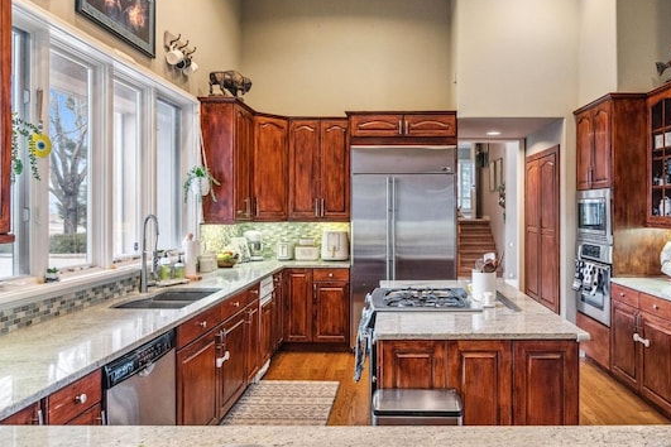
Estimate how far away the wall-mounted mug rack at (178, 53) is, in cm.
381.4
